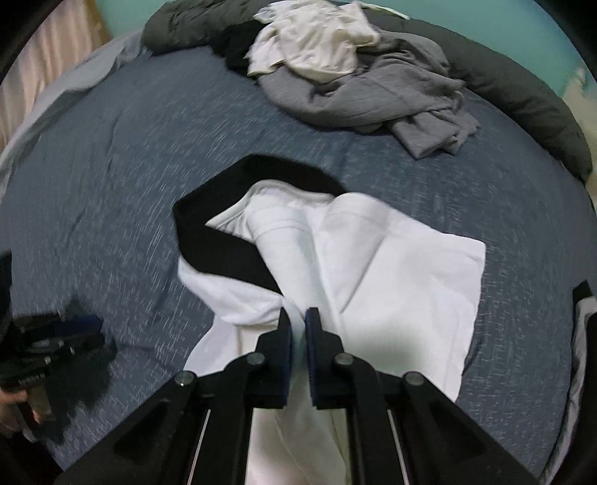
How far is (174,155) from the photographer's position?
24.5cm

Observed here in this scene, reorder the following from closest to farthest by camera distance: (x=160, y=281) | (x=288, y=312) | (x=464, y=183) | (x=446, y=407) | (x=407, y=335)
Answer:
(x=446, y=407), (x=288, y=312), (x=407, y=335), (x=160, y=281), (x=464, y=183)

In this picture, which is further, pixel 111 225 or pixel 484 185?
pixel 484 185

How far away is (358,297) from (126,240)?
0.782 ft

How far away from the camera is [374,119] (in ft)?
0.795

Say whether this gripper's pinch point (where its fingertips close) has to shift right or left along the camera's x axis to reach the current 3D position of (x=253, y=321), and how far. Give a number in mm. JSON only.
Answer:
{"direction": "left", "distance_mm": 30}

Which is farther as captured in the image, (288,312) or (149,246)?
(149,246)

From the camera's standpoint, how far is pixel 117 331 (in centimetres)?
16.1

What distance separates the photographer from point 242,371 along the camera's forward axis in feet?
0.233

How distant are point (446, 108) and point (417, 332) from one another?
357mm

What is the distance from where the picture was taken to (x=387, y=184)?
225 mm

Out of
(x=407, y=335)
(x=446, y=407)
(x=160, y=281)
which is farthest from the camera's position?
(x=160, y=281)

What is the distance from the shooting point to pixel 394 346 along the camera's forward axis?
14.8 cm

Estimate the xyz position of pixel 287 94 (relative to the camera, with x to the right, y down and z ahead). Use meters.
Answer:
(-0.015, -0.219, 0.255)

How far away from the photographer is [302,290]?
13.6cm

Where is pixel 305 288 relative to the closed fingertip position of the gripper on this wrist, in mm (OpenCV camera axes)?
(3, -17, 8)

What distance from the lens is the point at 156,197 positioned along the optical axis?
0.217m

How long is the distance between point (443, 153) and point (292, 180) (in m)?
0.239

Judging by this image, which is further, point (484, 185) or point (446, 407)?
point (484, 185)

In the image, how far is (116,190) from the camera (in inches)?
8.91

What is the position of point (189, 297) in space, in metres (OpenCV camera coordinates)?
(-0.092, 0.036, 0.176)

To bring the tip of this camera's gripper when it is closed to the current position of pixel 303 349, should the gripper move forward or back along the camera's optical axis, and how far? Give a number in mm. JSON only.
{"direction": "back", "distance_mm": 20}

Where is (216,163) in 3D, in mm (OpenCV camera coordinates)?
(-93, -104, 234)

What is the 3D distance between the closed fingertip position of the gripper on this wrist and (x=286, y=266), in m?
0.034

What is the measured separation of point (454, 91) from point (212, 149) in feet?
1.451

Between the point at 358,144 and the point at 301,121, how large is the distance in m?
0.083

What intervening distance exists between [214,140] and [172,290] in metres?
0.192
